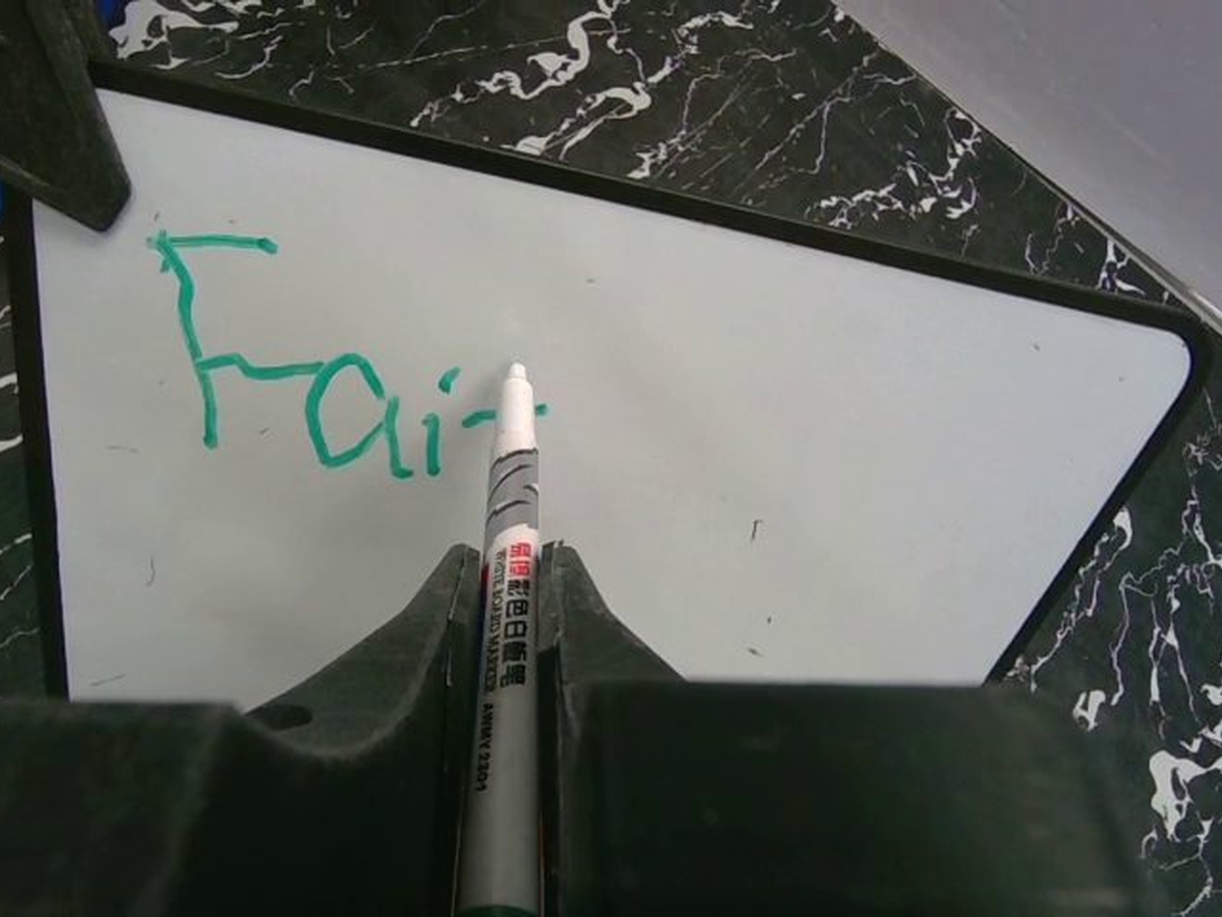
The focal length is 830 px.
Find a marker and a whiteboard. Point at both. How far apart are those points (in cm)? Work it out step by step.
Marker: pixel (501, 858), depth ~ 9.5 cm
Whiteboard: pixel (842, 430), depth ~ 22.1 cm
Offset across the image ~ 9.9 cm
Depth offset = 22.1 - 9.5 = 12.6 cm
Total distance = sqrt(offset across the image**2 + depth offset**2) = sqrt(9.9**2 + 12.6**2) = 16.0 cm
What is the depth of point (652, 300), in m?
0.20
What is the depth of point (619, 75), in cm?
45.5
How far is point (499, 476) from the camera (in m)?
0.16
